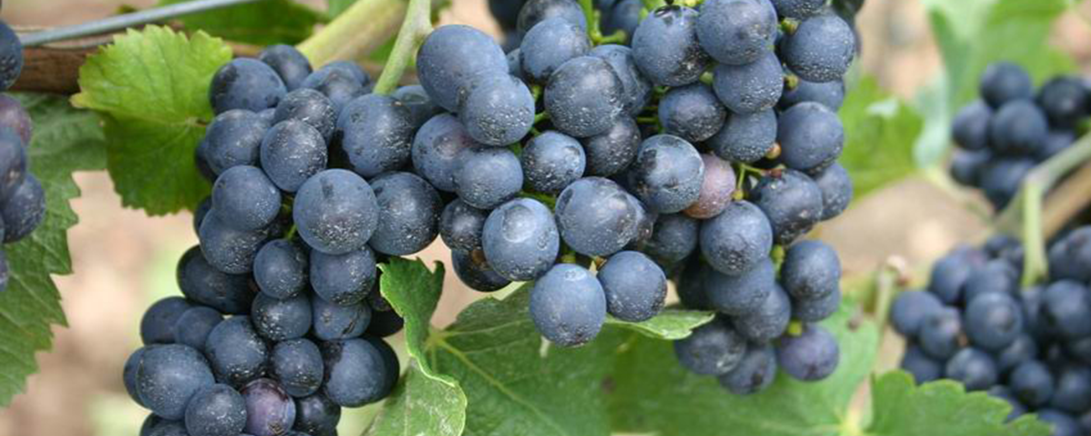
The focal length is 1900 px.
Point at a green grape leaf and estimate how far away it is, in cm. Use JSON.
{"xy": [153, 114], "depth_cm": 37.2}
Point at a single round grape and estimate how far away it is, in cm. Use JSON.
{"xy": [455, 61], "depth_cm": 32.3}
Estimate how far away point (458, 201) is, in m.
0.328
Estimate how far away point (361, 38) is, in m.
0.387
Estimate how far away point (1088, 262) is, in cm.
44.5
